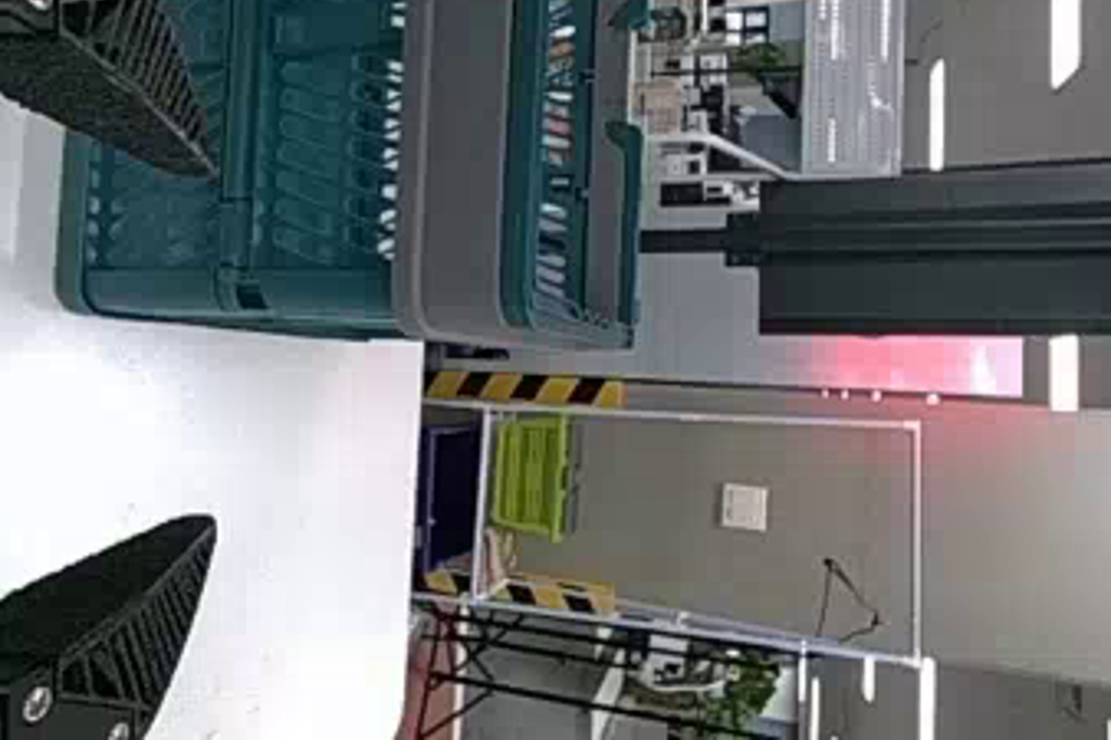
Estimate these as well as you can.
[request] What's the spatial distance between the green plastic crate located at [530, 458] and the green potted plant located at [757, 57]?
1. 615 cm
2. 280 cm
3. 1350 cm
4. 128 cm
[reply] 1
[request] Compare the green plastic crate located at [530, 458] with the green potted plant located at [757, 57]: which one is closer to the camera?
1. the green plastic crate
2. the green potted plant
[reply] 1
